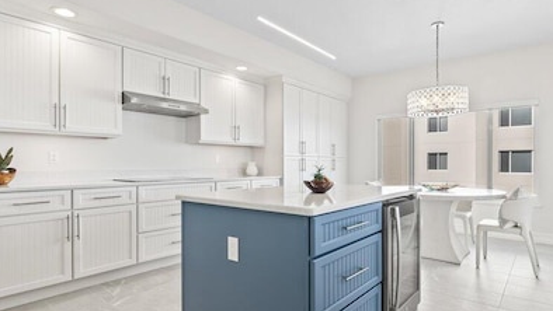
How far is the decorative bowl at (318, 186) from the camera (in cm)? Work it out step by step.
Edges: (306, 186), (333, 183)
Actual span ≈ 16.8 cm
Span in pixels = √((333 - 306)² + (186 - 183)²) = 27 px
Focal length ≈ 340 px
Distance from the camera = focal length · actual span / span in pixels = 340 · 16.8 / 27 = 211.6 cm
